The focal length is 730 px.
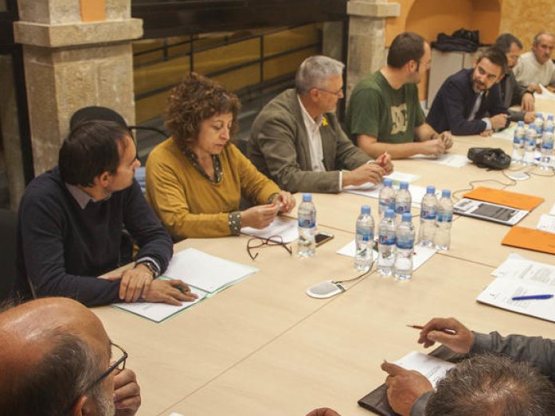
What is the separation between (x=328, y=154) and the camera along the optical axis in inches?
173

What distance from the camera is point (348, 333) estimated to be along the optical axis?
8.07 feet

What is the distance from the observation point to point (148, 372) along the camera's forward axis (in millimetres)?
2242

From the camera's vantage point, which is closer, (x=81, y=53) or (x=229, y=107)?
(x=229, y=107)

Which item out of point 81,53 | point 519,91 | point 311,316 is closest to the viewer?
point 311,316

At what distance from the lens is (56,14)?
438 centimetres

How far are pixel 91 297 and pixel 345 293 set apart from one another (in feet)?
3.07

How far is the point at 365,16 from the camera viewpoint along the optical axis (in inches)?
291

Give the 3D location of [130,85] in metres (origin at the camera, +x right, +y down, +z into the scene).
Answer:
(-0.98, -0.82, 4.94)

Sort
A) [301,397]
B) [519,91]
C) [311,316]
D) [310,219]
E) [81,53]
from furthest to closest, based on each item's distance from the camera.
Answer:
[519,91] → [81,53] → [310,219] → [311,316] → [301,397]

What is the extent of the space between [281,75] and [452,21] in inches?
123

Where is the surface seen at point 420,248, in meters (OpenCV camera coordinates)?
(0.64, 0.18, 3.21)

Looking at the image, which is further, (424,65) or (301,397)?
(424,65)

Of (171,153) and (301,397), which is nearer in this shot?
(301,397)

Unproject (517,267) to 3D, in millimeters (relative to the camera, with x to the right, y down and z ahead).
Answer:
(998, 249, 2978)

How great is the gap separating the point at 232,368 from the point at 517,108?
15.6ft

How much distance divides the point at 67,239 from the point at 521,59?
5.40 meters

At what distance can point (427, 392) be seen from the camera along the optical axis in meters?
2.00

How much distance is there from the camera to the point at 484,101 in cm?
561

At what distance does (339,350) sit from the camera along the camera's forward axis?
2.35 meters

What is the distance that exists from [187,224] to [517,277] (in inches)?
57.5

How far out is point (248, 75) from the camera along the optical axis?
25.5 feet

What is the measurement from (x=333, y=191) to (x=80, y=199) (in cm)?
150
